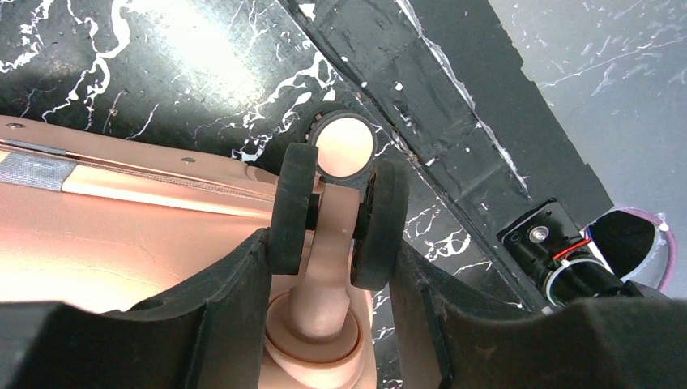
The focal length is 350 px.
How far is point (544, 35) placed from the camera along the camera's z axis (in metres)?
0.290

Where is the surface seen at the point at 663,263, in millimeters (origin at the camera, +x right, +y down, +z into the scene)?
(370, 75, 393)

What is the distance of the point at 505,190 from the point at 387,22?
7.70 inches

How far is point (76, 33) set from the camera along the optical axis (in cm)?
26.9

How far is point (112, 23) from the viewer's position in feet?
0.878

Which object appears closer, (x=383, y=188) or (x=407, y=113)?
(x=383, y=188)

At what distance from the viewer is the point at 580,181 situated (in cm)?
34.6

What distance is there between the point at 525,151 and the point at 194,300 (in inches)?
13.24

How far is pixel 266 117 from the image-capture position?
303mm

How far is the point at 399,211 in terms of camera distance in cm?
12.2

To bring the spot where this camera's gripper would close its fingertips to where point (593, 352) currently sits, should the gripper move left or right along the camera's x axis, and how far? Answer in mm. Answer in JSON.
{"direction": "right", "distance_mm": 26}

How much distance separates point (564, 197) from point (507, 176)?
0.068 metres

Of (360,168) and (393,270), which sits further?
(360,168)

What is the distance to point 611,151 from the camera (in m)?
0.336

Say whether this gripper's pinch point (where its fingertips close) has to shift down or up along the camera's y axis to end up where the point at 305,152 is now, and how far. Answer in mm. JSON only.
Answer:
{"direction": "up", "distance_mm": 34}

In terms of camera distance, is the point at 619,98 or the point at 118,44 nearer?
the point at 118,44

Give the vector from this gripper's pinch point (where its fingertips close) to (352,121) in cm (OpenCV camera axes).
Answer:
(1.5, -8.2, 14.9)

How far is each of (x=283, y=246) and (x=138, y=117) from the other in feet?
0.800

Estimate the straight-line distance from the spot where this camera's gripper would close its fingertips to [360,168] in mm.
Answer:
169

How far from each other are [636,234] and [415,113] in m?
0.288

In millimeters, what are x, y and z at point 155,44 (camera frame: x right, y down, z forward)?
(-145, -122, 275)

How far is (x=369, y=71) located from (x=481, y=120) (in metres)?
0.110

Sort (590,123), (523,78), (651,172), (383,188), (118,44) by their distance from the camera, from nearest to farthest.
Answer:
(383,188) → (118,44) → (523,78) → (590,123) → (651,172)

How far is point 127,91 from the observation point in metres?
0.288

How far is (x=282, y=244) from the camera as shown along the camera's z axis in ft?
0.407

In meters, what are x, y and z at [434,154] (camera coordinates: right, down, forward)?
(0.091, -0.041, 0.327)

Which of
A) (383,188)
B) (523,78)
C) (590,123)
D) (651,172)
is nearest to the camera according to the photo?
(383,188)
